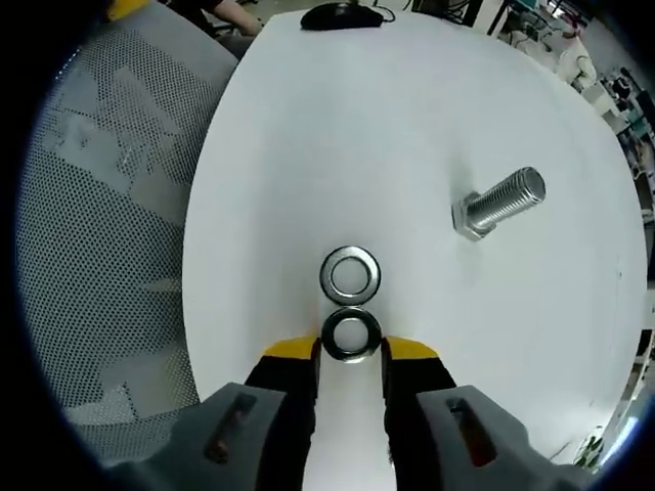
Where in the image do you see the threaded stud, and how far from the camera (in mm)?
(498,203), 91 mm

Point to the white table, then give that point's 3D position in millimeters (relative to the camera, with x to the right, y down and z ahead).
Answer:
[409,133], at (53, -86, 146)

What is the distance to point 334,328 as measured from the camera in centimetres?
12.2

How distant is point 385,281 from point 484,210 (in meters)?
0.074

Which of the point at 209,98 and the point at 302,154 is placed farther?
the point at 209,98

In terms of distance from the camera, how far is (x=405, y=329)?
0.124 m

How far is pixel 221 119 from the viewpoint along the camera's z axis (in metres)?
0.157

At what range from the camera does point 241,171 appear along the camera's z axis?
0.476 feet

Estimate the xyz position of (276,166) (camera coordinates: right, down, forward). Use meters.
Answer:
(-0.047, -0.056, 0.144)

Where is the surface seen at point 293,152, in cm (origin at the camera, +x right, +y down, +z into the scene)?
(-3.6, -6.7, 14.6)

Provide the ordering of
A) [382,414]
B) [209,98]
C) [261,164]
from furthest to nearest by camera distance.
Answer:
1. [209,98]
2. [261,164]
3. [382,414]

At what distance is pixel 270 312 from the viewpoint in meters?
0.128

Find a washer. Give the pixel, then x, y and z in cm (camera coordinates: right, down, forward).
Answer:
(351,336), at (0.6, 5.6, 12.3)

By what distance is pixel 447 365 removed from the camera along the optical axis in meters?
0.118

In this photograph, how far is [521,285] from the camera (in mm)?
125

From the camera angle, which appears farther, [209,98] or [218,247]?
[209,98]

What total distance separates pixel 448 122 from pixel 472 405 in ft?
0.639

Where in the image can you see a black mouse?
(343, 14)

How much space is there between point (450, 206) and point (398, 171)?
0.144ft

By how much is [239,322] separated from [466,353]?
0.157m

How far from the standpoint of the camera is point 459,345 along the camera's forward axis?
0.395ft
